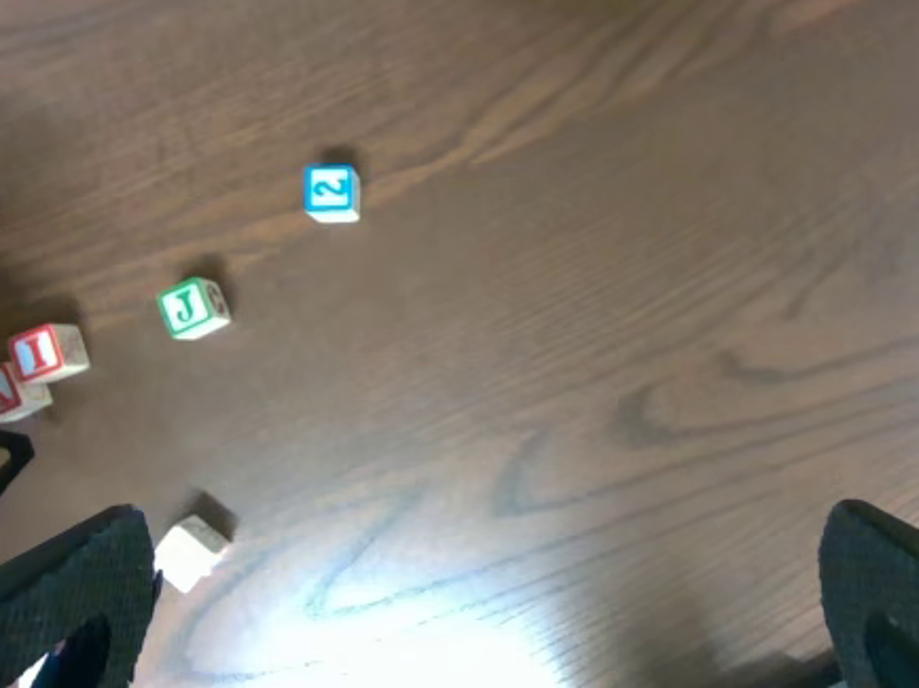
[request] distance left right from fingers to the pale block at (5, 399)? Tell me briefly.
[reply] Looks like 11.7 inches left.
[request] Which way to the green-lettered wooden cube from the tool tip, left or right? Tell me briefly.
[reply] Left, no doubt.
[request] How far forward of the tool tip is the pale block at (5, 399), along the tool axis? Answer in a sentence.
[reply] The pale block at (5, 399) is 11.4 inches ahead.
[request] what depth is the green-lettered wooden cube at
Tell me briefly.
[reply] 16.8 inches, roughly.
